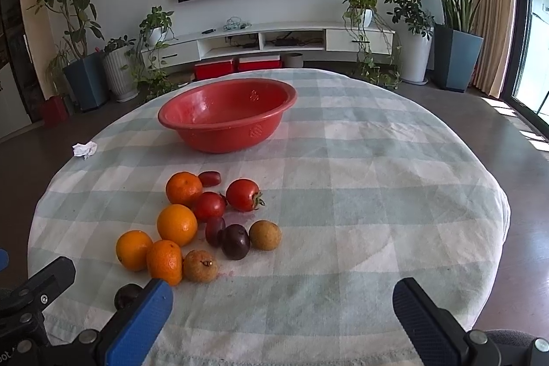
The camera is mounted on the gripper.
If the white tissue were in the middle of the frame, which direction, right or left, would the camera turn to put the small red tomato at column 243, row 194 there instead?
Right
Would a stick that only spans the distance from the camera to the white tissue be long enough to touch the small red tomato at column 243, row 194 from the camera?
Yes
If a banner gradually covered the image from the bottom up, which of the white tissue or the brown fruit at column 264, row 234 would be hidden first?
The brown fruit
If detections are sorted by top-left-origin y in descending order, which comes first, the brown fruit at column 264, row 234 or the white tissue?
The brown fruit
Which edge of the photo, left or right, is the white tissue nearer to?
Left
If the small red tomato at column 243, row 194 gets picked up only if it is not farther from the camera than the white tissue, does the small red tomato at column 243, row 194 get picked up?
Yes
